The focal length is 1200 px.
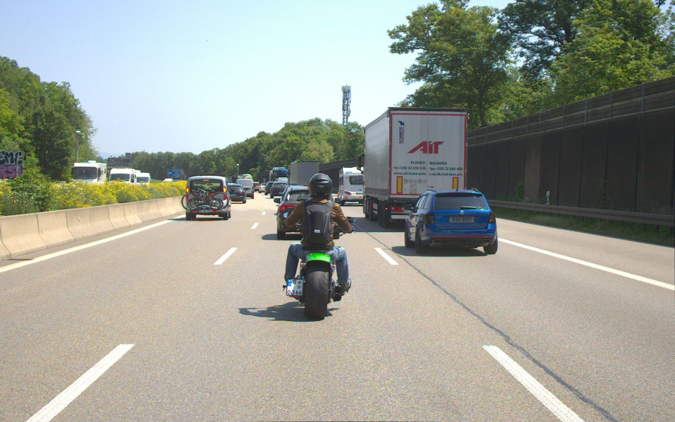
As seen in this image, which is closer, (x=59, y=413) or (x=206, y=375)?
(x=59, y=413)

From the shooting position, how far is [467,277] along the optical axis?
20.1m

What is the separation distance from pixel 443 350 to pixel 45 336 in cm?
393

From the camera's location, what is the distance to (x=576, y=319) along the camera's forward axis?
46.1ft

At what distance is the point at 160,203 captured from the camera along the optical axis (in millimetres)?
48945

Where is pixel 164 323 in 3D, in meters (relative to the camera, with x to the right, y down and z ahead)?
(-1.87, 1.27, 13.23)

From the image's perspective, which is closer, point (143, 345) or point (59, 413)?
point (59, 413)

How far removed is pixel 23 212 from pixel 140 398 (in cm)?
2162

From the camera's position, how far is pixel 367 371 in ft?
32.6

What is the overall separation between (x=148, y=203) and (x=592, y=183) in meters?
18.1

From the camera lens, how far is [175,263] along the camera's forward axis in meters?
23.0

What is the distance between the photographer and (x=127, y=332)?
12.3 meters

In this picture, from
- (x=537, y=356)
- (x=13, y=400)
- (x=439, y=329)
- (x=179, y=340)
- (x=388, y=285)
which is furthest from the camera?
(x=388, y=285)

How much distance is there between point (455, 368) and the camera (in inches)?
399

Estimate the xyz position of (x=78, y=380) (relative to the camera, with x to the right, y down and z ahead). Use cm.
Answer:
(-201, 135, 942)

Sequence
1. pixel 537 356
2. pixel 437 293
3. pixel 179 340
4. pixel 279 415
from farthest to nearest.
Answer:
pixel 437 293
pixel 179 340
pixel 537 356
pixel 279 415

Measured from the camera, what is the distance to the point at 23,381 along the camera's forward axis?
9309mm

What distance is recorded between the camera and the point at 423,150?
128 ft

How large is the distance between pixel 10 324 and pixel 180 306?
2546 mm

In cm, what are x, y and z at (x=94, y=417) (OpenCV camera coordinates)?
(-156, 136, 783)

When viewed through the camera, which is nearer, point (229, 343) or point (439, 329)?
point (229, 343)

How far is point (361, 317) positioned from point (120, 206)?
25643mm

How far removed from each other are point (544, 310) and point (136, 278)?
23.9 feet
